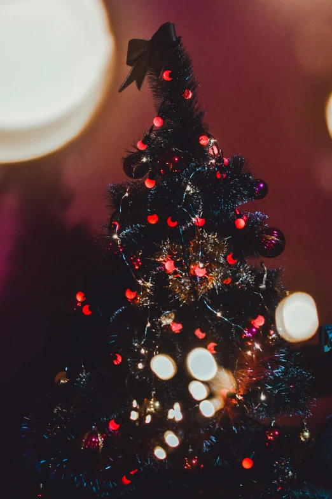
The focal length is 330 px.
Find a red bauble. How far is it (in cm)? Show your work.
Location: (270, 242)
Endpoints: (266, 257), (273, 227)
Span in the image = √((273 − 266)² + (257 − 227)²) = 31 px
Real span ≈ 6.0 cm
Distance = focal length × real span / span in the image = 330 × 6.0 / 31 = 63.9 cm
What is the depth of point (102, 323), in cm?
75.8
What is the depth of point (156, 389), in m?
0.695
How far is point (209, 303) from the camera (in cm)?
65.9
